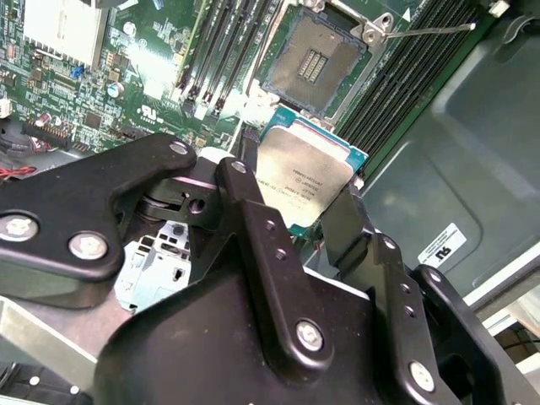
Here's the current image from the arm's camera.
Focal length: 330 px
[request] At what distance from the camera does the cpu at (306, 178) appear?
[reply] 14.6 cm
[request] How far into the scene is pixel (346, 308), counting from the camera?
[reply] 8.6 cm
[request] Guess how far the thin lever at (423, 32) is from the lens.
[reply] 18.1 cm
